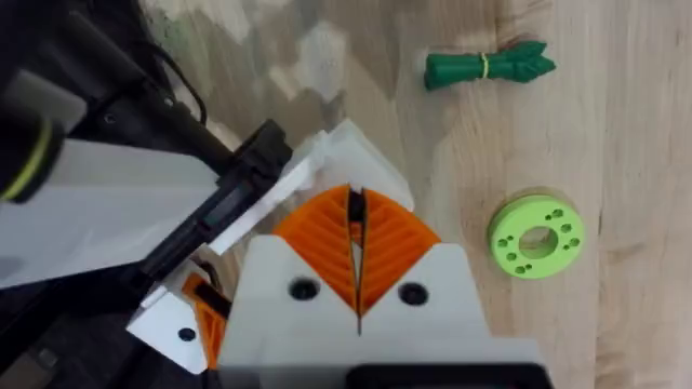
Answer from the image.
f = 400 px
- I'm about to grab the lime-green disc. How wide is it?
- Roughly 8.6 cm.
